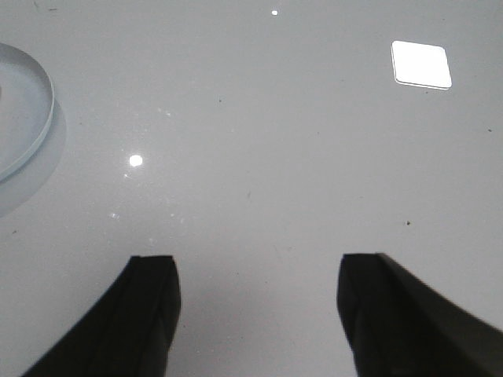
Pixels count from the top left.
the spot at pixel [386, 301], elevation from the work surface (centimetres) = 23.0
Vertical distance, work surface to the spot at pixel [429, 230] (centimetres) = 0.0
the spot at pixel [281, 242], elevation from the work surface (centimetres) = 0.0
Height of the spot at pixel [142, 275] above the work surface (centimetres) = 22.0
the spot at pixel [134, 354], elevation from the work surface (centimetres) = 23.8
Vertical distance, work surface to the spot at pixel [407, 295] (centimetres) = 23.6
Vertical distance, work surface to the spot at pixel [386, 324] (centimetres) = 23.4
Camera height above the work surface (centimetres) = 32.2
